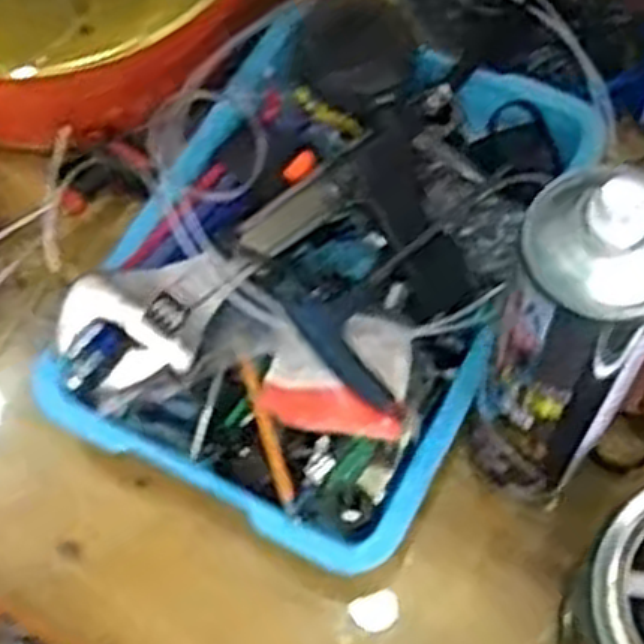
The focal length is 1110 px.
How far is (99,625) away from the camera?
2.033 feet

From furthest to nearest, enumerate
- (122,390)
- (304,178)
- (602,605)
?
(304,178) > (122,390) > (602,605)

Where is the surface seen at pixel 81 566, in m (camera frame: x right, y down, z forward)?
(-0.136, 0.138, 0.624)

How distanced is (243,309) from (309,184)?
3.51 inches

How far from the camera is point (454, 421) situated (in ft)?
1.940

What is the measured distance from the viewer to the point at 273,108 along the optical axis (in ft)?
2.218

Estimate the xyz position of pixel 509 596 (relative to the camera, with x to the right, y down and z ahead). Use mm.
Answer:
(103, 151, 614)

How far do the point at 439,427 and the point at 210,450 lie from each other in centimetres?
12.9

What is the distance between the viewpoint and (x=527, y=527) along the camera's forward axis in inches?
24.78

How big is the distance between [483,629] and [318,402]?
154 millimetres

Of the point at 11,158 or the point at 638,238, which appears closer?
the point at 638,238

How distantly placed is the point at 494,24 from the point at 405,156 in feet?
0.439

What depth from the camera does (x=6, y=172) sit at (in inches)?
28.98

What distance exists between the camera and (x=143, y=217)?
25.59 inches

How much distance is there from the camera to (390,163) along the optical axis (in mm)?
661

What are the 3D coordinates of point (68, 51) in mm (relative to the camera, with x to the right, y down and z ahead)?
(-154, -164, 669)

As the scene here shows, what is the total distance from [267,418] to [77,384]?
4.13 inches

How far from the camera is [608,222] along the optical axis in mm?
389

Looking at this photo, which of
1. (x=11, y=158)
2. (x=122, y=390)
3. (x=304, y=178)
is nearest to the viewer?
(x=122, y=390)

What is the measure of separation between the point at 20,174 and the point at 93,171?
0.066 metres

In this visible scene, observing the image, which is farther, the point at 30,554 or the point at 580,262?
the point at 30,554

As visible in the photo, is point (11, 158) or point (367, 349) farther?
point (11, 158)

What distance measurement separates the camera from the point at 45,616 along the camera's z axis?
62.3cm
